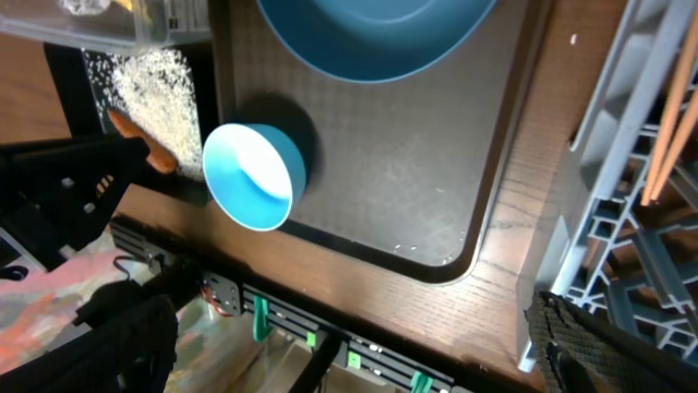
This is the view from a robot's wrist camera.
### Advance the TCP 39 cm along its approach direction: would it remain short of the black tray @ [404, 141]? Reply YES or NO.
NO

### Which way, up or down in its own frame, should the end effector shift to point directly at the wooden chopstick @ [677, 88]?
up

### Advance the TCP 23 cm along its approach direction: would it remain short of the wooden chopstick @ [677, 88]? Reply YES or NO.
NO

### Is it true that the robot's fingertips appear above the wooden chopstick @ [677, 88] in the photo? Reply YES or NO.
NO

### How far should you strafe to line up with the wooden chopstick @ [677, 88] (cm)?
right 19.8 cm

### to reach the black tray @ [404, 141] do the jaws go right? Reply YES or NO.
YES

